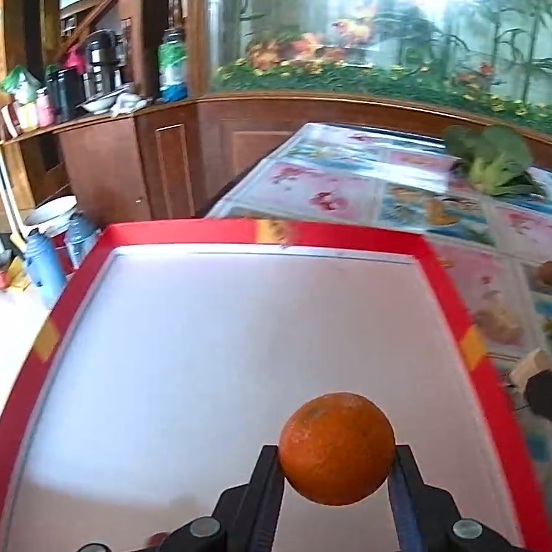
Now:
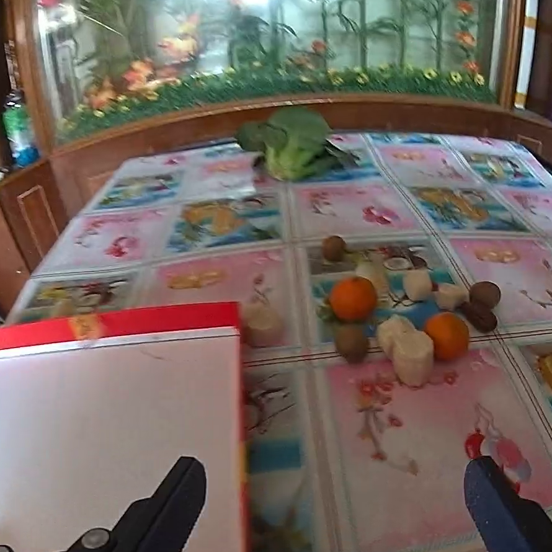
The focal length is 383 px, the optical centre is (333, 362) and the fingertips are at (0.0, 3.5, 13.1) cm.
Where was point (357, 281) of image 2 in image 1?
out of view
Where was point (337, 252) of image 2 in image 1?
out of view
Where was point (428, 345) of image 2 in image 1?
out of view
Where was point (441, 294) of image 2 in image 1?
out of view
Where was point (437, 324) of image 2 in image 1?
out of view
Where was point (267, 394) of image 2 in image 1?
[513, 388]
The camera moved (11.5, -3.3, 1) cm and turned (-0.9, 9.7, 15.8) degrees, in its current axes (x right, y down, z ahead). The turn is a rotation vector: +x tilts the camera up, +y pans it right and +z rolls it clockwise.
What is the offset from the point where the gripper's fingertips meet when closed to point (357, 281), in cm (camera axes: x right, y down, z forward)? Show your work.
Match in image 1: out of view, so can't triangulate
Depth by eye ≈ 25.7 cm
Right of the camera = (x - centre x) × depth / focal length = (357 - 333) × 25.7 / 383 = 1.6 cm
Down from the camera = (y - centre y) × depth / focal length = (281 - 362) × 25.7 / 383 = -5.4 cm
From the fingertips = (right, down, depth) - fingertips = (1.6, -5.4, 25.7) - (0.0, 3.5, 13.1) = (1.6, -8.9, 12.6) cm
Would closing now pinch that exact spot? no
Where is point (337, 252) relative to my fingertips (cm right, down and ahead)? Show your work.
Match in image 1: out of view, so can't triangulate
Depth by eye ≈ 31.5 cm
Right of the camera ≈ 0.4 cm
Down from the camera ≈ -9.3 cm
From the fingertips = (right, down, depth) - fingertips = (0.4, -9.3, 31.5) - (0.0, 3.5, 13.1) = (0.4, -12.8, 18.4) cm
Would closing now pinch that exact spot? no
